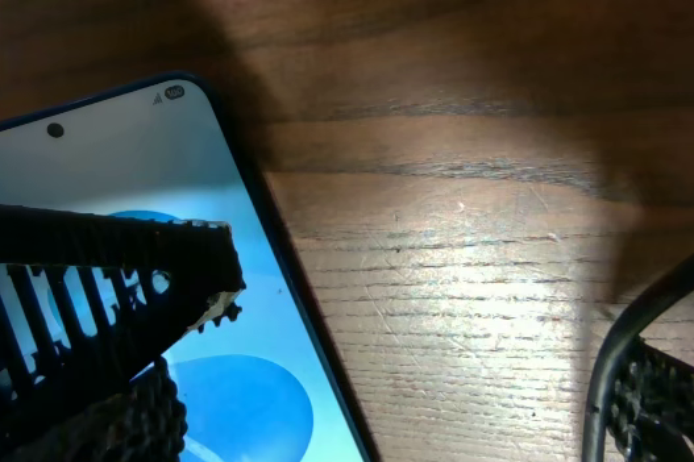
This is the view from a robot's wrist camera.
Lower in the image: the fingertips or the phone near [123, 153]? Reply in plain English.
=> The fingertips are lower in the image.
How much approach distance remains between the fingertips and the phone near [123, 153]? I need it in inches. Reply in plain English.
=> The forward offset of the phone near [123, 153] from the gripper's fingertips along the tool axis is 2.2 in.
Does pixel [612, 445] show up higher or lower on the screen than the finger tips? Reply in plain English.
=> Pixel [612, 445] is lower in the photo.
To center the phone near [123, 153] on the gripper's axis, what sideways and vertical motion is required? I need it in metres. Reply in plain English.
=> The sideways and vertical offset from the gripper's axis to the phone near [123, 153] is 0.077 m to the left and 0.040 m up.
